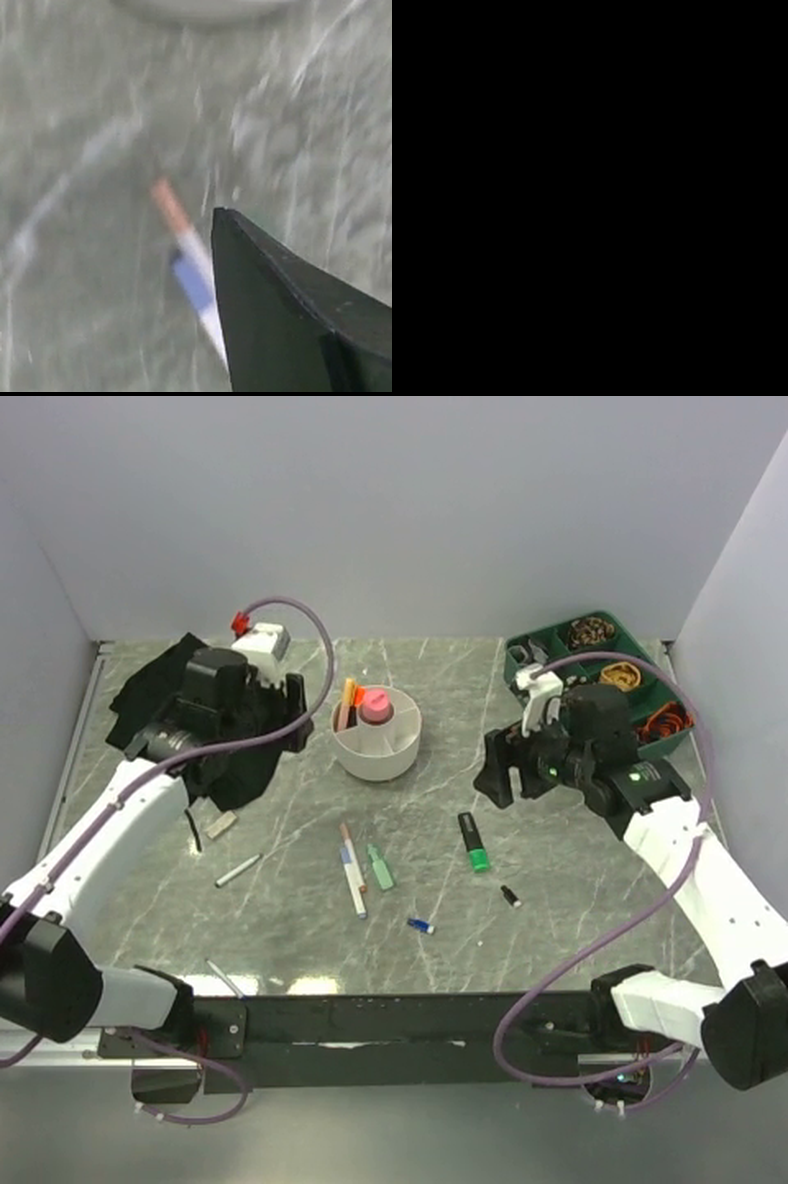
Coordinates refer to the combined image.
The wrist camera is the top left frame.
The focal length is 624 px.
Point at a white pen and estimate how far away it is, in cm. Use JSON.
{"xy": [186, 261], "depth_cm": 33.6}
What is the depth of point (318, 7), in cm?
36.4
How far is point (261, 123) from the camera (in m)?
0.36
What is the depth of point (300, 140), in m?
0.36
